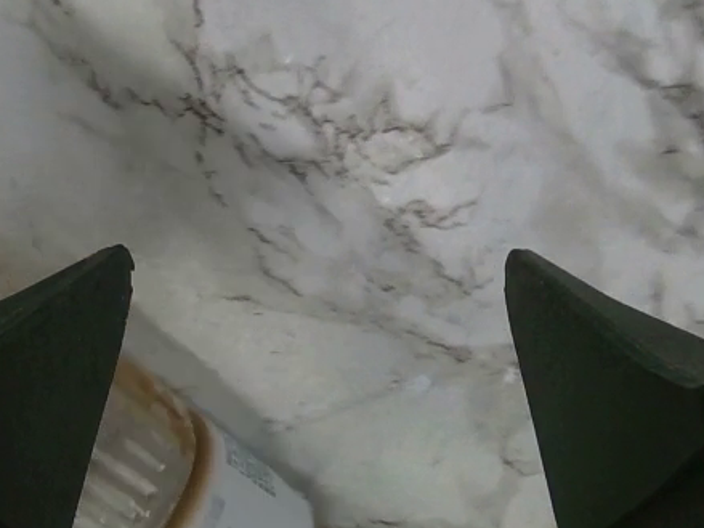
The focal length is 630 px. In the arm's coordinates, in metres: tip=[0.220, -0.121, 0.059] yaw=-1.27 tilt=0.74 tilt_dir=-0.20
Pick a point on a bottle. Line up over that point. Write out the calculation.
Bottle: pixel (173, 490)
Going straight down, the gripper lands at: (260, 213)
Error right in the image ≈ -0.036 m
Error up in the image ≈ -0.058 m
Image right, in the arm's axes = (cos(yaw), sin(yaw)) = (cos(-1.27), sin(-1.27)) = (0.296, -0.955)
Image up, in the arm's axes = (-sin(yaw), cos(yaw)) = (0.955, 0.296)
Move = error right × image right + error up × image up = -0.036 × (0.296, -0.955) + (-0.058) × (0.955, 0.296) = (-0.066, 0.017) m
Goal = tip + move = (0.220, -0.121) + (-0.066, 0.017) = (0.154, -0.104) m
Distance to move = √((-0.066)² + 0.017²) = 0.068 m
Lined up before moving (within 0.02 m)? 0.068 ≥ 0.02, so no
